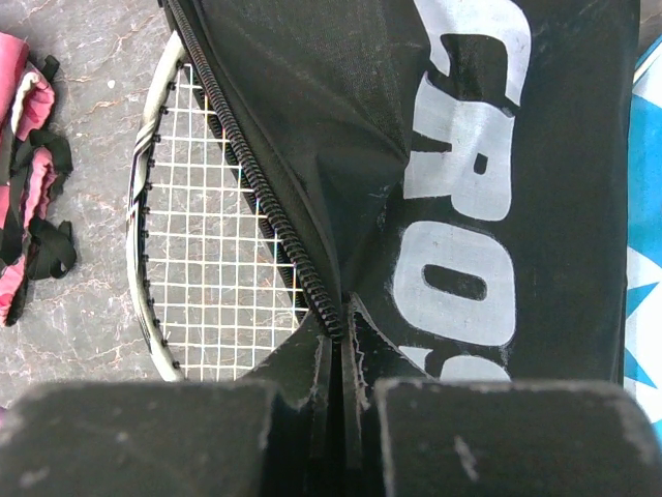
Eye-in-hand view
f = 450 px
### Let me know the depth of the spot at (485, 91). Report lengths in mm.
222

### Checking: how far is the spot at (599, 375) from my camera right now? Report lengths in mm.
205

### Compared with the spot at (77, 173), is the spot at (429, 210) closer to the camera?
yes

### Along the viewing direction, how far away is the spot at (22, 355)? Report lengths in mm.
434

### What distance is there between the spot at (529, 292) and the spot at (77, 173)? Report lengths in mm.
374

### Depth of the spot at (529, 292) from the viewer? Report lengths in mm.
219

### How much distance lies between the spot at (599, 375) and the spot at (429, 210), point to point? Report lengths in mm.
112

### Give me the range from the camera to the spot at (574, 468). Report lengths in mm.
30

